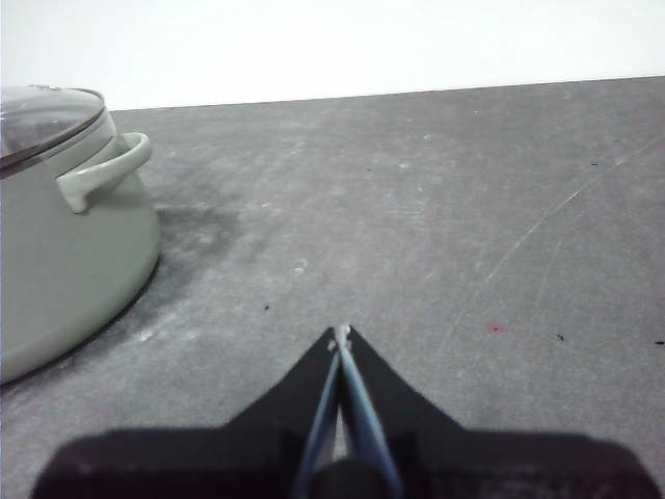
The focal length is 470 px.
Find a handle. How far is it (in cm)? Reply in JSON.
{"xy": [84, 179], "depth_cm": 27.8}
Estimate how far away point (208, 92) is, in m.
0.840
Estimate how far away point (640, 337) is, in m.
0.274
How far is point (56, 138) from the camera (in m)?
0.282
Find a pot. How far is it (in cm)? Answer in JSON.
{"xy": [79, 226], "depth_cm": 29.2}
